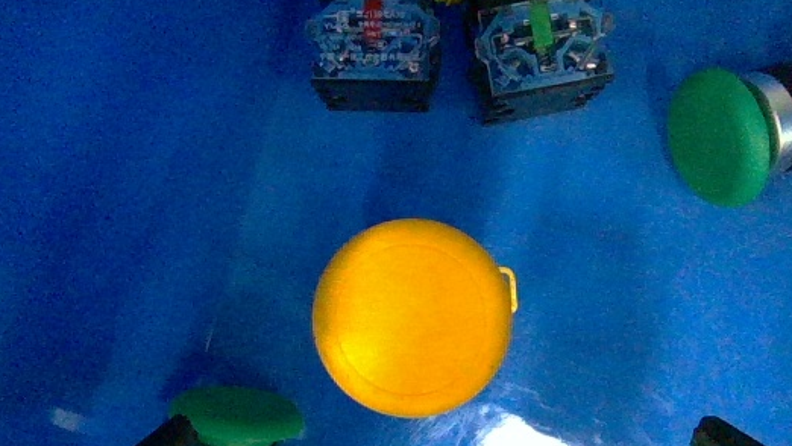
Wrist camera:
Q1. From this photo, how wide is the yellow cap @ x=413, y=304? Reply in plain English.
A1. To grasp the yellow cap @ x=413, y=304, the gripper must open about 3.4 cm.

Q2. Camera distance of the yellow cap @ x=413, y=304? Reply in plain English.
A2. Along the camera's viewing axis, the yellow cap @ x=413, y=304 is 10.4 cm out.

